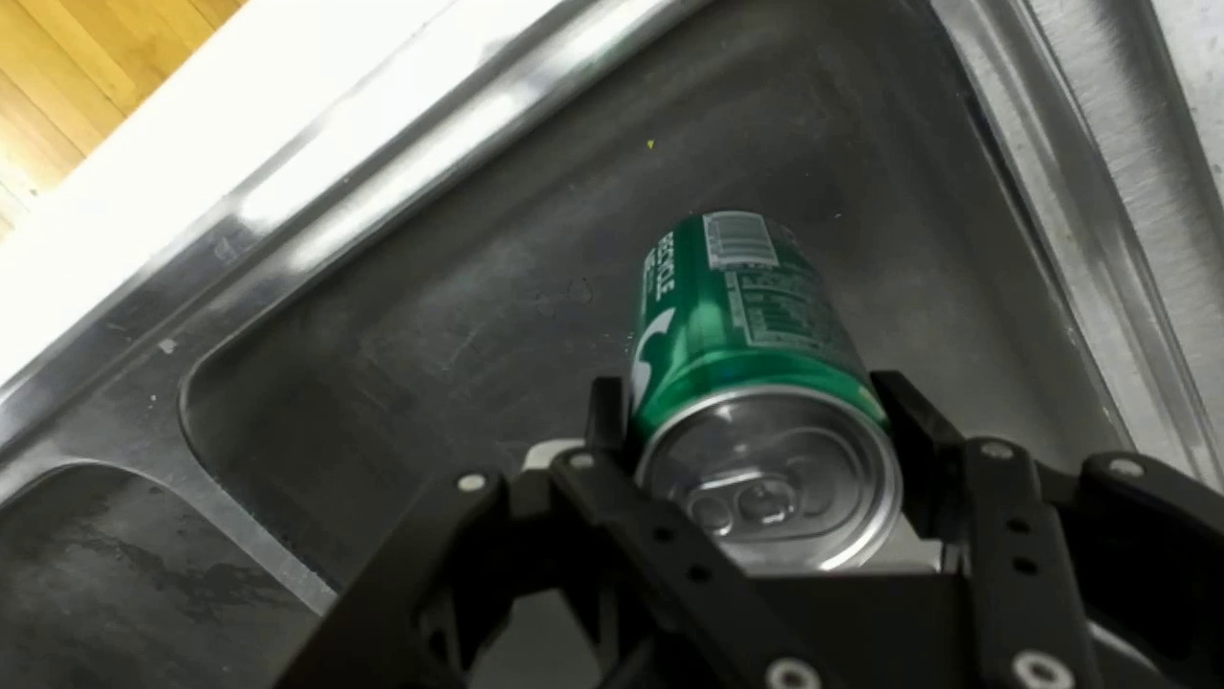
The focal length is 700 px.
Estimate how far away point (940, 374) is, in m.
0.41
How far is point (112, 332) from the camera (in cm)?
29.5
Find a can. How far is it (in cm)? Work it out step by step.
Pixel: (758, 422)
Edges: (631, 409), (867, 378)
Span in pixels = √((867 - 631)² + (409 - 378)²) = 238 px
Real span ≈ 4.8 cm
Distance = focal length · real span / span in pixels = 700 · 4.8 / 238 = 14.1 cm
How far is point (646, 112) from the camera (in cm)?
35.6
